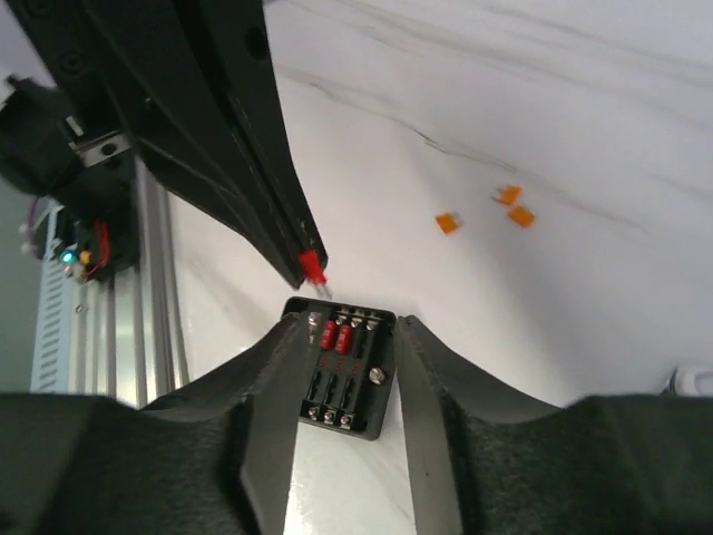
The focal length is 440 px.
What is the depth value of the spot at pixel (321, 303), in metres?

0.333 metres

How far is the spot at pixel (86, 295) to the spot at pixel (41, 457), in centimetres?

48.5 centimetres

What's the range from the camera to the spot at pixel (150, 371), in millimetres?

378 millimetres

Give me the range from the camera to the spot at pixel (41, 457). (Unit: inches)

1.2 inches

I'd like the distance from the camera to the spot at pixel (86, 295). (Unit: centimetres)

44.2 centimetres

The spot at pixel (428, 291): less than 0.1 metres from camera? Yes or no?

No

